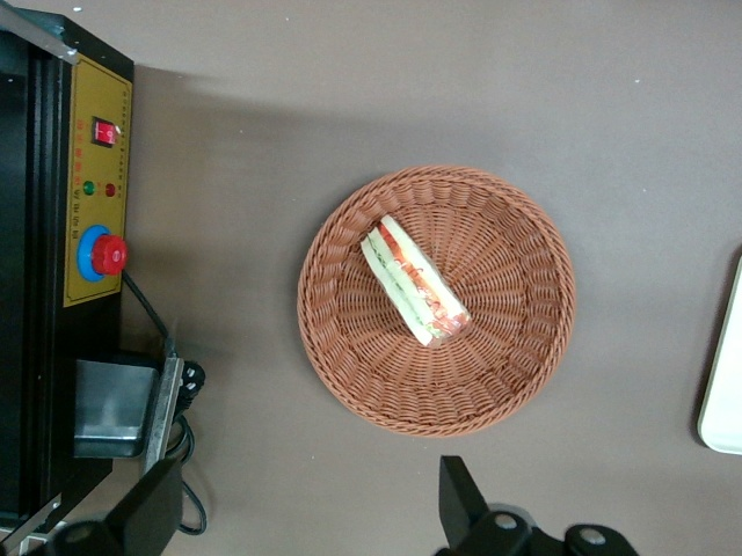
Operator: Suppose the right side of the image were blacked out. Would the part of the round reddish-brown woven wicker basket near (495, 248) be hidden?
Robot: yes
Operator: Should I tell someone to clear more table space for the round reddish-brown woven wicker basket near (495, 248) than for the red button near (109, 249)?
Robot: yes
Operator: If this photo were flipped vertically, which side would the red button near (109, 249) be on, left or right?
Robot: left
